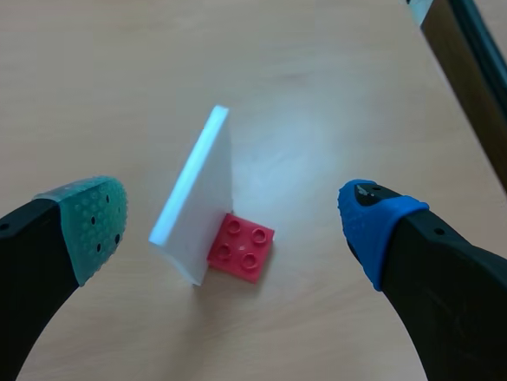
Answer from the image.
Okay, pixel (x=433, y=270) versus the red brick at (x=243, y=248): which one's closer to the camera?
pixel (x=433, y=270)
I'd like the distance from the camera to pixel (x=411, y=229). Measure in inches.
~3.6 in
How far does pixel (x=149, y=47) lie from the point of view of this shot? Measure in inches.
~11.5 in
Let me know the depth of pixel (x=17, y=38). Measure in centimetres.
~29.8 cm
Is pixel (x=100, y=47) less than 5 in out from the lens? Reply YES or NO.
NO
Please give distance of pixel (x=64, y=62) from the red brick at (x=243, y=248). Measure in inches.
~8.8 in
